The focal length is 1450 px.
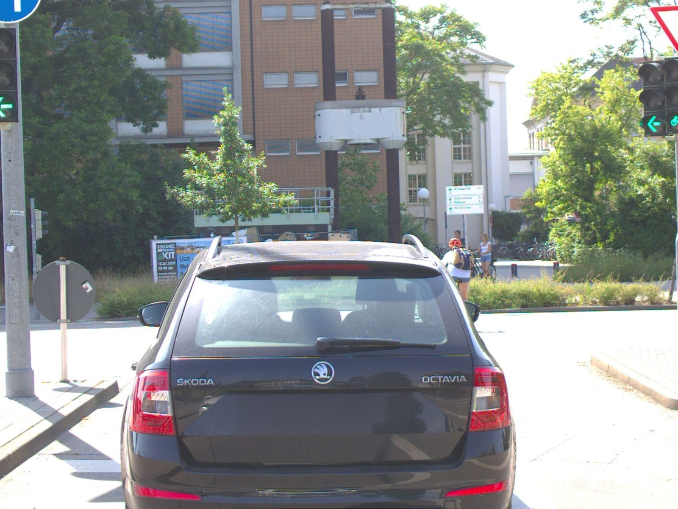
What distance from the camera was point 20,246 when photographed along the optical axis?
55.8 metres

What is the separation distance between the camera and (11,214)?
2192 inches

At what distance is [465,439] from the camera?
5598mm

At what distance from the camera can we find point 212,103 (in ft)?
256

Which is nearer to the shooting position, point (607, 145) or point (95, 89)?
point (95, 89)

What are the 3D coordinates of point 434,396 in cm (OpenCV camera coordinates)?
(36, 53, 550)

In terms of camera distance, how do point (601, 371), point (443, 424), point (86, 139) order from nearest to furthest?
point (443, 424), point (601, 371), point (86, 139)

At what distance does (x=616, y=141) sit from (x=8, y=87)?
3498cm

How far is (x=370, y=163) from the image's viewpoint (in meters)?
65.3

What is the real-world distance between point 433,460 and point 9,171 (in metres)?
45.4

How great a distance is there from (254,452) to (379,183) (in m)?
59.8

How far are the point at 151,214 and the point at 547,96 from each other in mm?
28030

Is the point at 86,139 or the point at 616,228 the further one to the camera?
the point at 616,228

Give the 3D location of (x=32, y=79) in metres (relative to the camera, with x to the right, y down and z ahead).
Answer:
(-12.47, -7.07, 59.07)

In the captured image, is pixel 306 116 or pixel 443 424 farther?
pixel 306 116

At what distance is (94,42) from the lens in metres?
53.0

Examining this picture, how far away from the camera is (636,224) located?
70.3 meters

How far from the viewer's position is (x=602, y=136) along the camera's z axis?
74020 mm

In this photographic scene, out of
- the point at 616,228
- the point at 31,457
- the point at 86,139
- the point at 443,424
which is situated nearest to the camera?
the point at 443,424

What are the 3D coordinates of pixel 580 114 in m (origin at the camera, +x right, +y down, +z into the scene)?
(12.33, -7.10, 74.16)

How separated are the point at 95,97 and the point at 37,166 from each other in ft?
12.5

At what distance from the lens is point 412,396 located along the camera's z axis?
18.0 ft

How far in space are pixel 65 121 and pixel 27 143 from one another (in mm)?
2606
